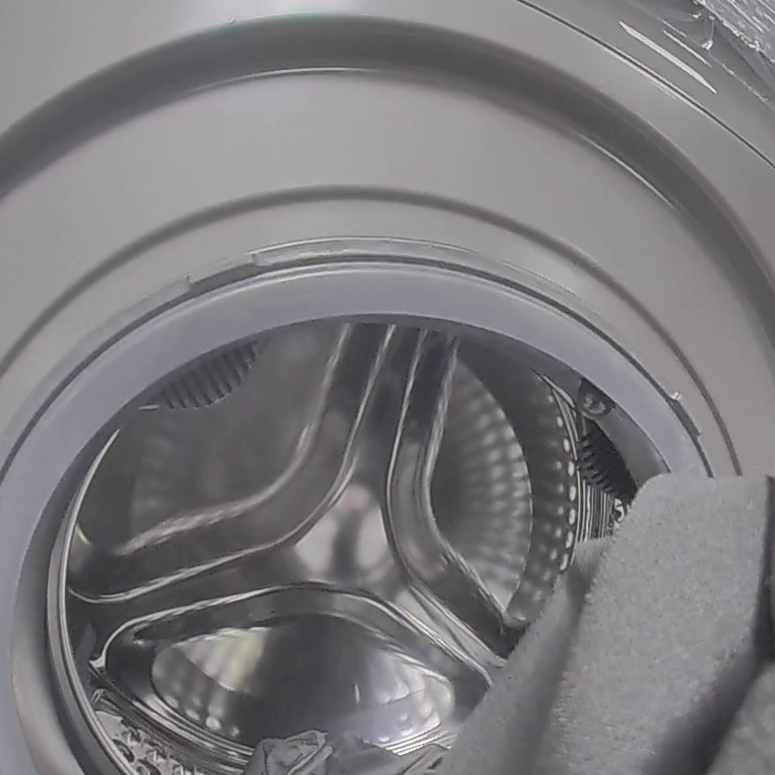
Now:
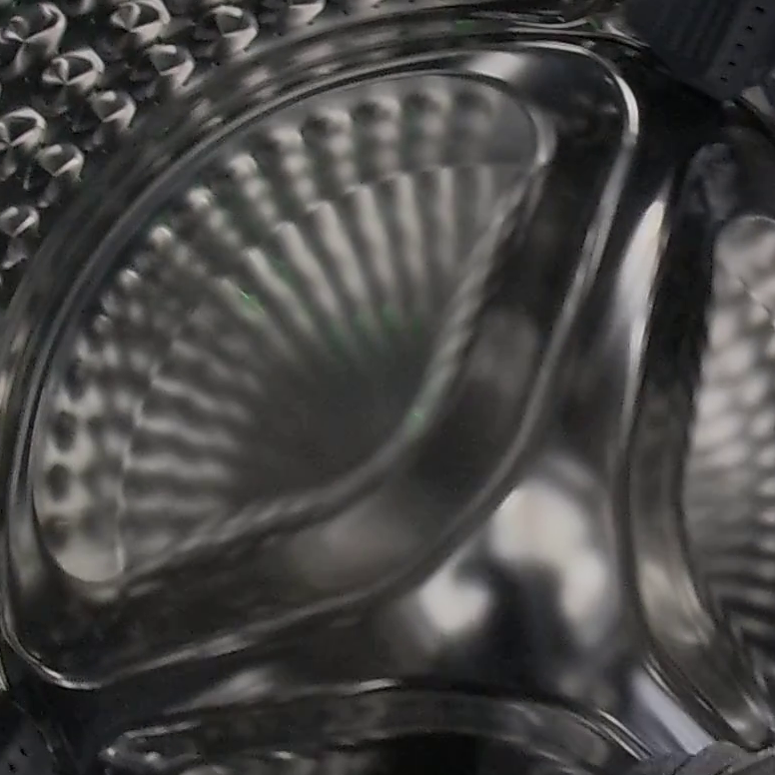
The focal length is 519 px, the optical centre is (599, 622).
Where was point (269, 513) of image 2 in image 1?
[217, 513]
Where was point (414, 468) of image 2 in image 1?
[293, 486]
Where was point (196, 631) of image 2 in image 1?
[183, 565]
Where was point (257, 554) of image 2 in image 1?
[217, 527]
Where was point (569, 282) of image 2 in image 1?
[364, 392]
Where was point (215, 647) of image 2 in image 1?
[190, 573]
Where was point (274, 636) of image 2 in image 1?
[223, 567]
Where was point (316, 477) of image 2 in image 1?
[246, 490]
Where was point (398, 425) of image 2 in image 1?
[285, 466]
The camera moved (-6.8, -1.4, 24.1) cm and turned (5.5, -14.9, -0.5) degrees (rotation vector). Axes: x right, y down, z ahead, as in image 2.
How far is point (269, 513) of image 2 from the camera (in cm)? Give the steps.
In image 1: (217, 513)
Lens distortion: too large to triangulate
Estimated depth ≈ 17.4 cm
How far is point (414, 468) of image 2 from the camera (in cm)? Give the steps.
In image 1: (293, 486)
Lens distortion: too large to triangulate
Estimated depth ≈ 17.6 cm
